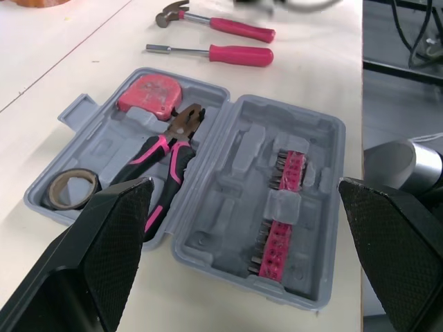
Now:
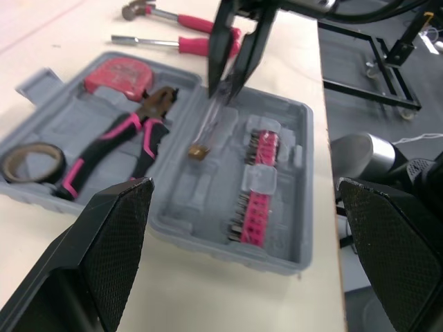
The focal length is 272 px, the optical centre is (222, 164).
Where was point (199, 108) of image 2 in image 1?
[226, 128]
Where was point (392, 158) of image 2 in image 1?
[438, 170]
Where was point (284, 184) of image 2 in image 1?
[309, 209]
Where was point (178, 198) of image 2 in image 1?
[200, 227]
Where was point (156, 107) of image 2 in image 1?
[183, 128]
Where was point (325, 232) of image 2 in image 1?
[349, 265]
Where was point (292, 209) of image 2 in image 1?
[315, 239]
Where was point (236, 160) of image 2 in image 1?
[261, 182]
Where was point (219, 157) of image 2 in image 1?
[244, 180]
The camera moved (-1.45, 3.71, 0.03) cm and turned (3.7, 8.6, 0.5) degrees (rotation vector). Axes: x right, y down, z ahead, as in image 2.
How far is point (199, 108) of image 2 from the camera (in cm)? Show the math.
Match in image 1: (226, 128)
Lens distortion: small
With the camera's turn undone = (226, 128) rotated by (-3.7, -8.6, -0.5) degrees = (185, 146)
Parallax in y = 146 − 108 = 38 px
Pixels from centre = 146 − 164 = -18 px
Depth = (focal length × move down − pixels from centre × move ahead) ÷ parallax = (272 × 3.71 − (-18) × 0.03) ÷ 38 = (1009.12 − (-0.54)) ÷ 38 = 1009.66 ÷ 38 = 26.6 cm
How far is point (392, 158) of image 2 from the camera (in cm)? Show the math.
Match in image 1: (438, 170)
Lens distortion: too large to triangulate
Estimated depth ≈ 36.4 cm
